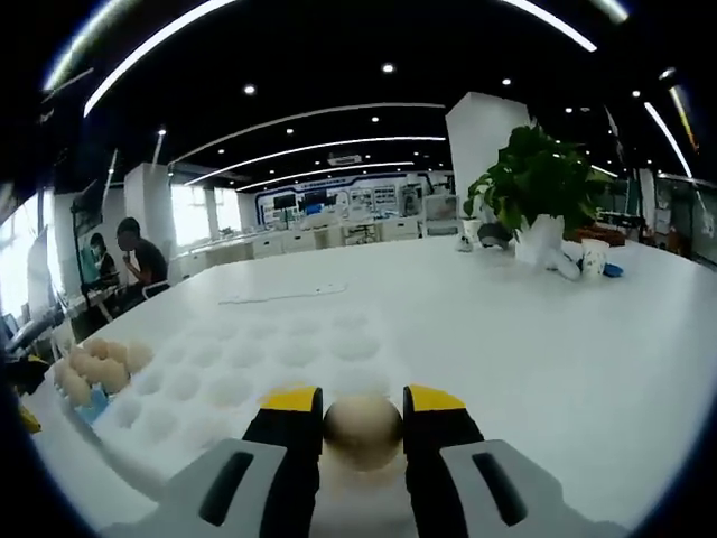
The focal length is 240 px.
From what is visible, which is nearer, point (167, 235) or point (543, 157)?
point (543, 157)

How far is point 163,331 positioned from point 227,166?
590.6 centimetres

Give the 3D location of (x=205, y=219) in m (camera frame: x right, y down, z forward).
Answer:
(-4.031, -1.514, 4.986)

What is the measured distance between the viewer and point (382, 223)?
263.6 centimetres

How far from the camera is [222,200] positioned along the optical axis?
16.984ft

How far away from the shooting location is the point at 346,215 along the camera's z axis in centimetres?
338.0

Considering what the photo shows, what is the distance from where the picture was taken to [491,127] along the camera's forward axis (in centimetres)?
240.0

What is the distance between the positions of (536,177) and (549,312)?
279 mm

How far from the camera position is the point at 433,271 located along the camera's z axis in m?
0.511

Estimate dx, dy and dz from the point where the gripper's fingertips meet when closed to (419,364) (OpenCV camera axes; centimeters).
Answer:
(4.4, 2.9, 8.8)

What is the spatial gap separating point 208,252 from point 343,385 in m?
3.324

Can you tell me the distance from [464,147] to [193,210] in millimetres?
5879

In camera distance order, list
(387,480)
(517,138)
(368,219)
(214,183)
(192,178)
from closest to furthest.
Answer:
(387,480)
(517,138)
(368,219)
(192,178)
(214,183)

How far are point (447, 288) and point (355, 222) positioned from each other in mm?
2745

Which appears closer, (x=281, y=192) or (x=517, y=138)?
(x=517, y=138)

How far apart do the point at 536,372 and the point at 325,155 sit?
239.40 inches

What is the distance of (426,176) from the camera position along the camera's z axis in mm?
5631

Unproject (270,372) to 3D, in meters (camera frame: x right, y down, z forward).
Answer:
(-0.081, 0.083, 0.185)

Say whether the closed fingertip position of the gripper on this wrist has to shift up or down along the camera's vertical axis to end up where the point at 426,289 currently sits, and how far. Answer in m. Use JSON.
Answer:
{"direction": "up", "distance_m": 0.034}

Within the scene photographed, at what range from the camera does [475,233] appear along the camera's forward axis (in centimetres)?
81.3

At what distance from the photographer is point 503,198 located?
43.4 centimetres

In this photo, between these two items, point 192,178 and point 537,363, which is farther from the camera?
point 192,178

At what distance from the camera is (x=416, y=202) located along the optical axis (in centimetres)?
320.0

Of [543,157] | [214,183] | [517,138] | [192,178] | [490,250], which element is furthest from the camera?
[214,183]

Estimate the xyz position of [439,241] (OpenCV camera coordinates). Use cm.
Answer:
(29.9, -14.1, 87.4)

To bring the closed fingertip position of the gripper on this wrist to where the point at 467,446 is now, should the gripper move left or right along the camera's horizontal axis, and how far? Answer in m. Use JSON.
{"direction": "right", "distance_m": 0.020}

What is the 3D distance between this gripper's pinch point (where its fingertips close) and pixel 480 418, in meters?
0.089
